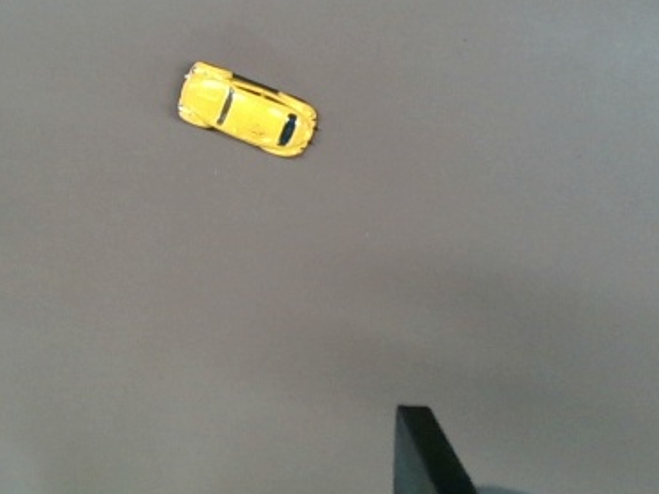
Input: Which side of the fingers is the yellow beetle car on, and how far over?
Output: right 1.4 cm
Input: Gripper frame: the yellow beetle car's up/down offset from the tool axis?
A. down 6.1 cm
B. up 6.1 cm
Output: B
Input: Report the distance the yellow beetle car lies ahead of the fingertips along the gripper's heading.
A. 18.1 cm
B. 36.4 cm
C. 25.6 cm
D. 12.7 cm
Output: B
